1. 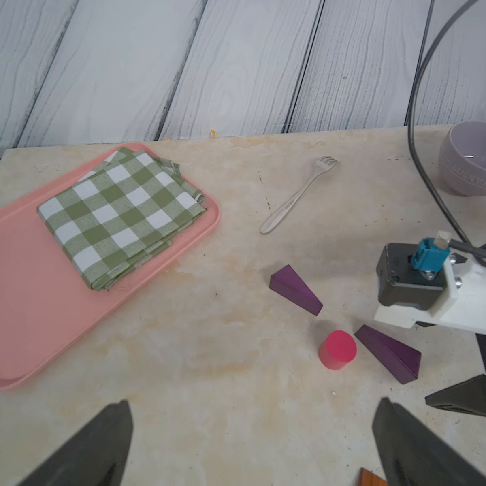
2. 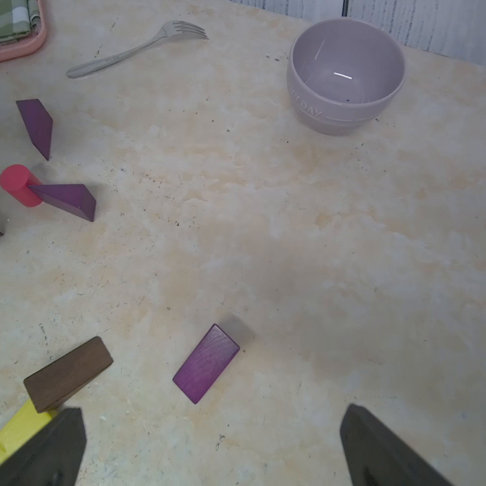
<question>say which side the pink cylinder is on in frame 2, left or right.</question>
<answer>left</answer>
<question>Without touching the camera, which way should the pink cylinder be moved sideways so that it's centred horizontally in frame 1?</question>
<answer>left</answer>
